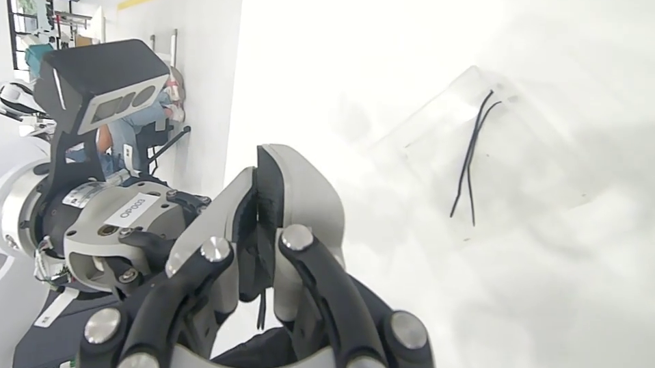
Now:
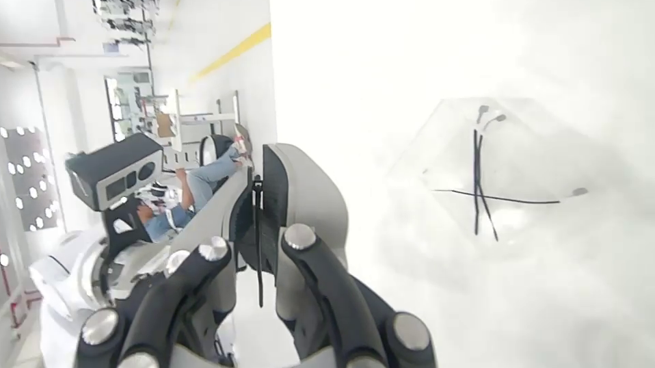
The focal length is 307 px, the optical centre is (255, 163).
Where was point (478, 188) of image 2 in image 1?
[465, 173]
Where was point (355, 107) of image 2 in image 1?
[340, 66]
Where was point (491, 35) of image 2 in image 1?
[529, 8]
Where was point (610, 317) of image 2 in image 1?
[569, 308]
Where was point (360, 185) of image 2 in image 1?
[328, 152]
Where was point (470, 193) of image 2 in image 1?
[455, 177]
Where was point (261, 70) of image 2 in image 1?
[208, 13]
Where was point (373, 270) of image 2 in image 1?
hidden
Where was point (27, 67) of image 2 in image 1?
out of view
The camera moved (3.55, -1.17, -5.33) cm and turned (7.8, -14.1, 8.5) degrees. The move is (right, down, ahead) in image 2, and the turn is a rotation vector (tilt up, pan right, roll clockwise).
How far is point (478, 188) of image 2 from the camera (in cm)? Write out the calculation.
In image 1: (465, 173)
Lens distortion: small
Corrected for the turn = (465, 173) rotated by (-7.8, 14.1, -8.5) degrees = (606, 177)
Shift in x = 606 - 478 = 128 px
Pixels from centre = 606 - 255 = 351 px
Depth = (focal length * move right - pixels from centre * move ahead) / shift = (307 * 3.55 - 351 * (-5.33)) / 128 = (1089.85 - (-1870.83)) / 128 = 2960.68 / 128 = 23.1 cm
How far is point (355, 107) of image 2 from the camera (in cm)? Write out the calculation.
In image 1: (340, 66)
Lens distortion: small
Corrected for the turn = (340, 66) rotated by (-7.8, 14.1, -8.5) degrees = (410, 85)
Shift in x = 410 - 355 = 55 px
Pixels from centre = 410 - 255 = 155 px
Depth = (focal length * move right - pixels from centre * move ahead) / shift = (307 * 3.55 - 155 * (-5.33)) / 55 = (1089.85 - (-826.15)) / 55 = 1916 / 55 = 34.8 cm
